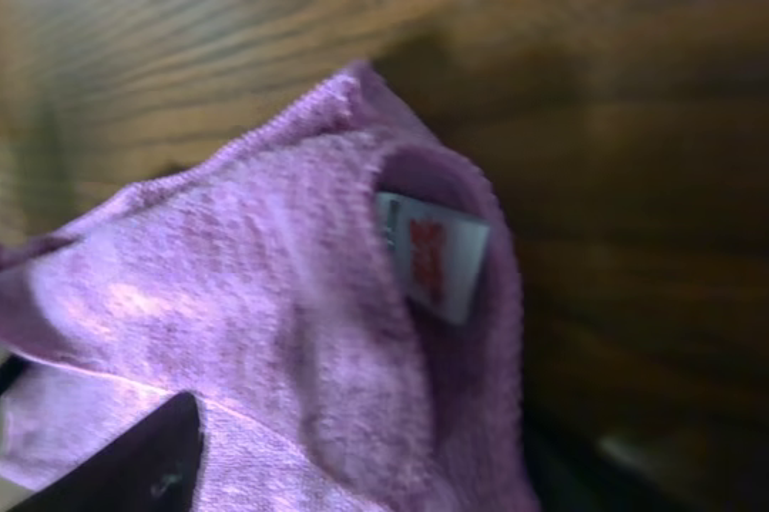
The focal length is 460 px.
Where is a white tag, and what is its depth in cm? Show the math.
Pixel: (435, 235)
Edges: (411, 298), (436, 206)
Size in pixels = √((436 − 411)² + (298 − 206)²) = 95 px
Actual size ≈ 1.8 cm
Depth = focal length × actual size ÷ size in pixels = 460 × 1.8 ÷ 95 = 8.7 cm
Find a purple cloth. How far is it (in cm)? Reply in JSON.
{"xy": [214, 290], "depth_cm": 11.7}
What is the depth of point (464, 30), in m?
0.10
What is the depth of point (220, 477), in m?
0.13
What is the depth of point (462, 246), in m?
0.08
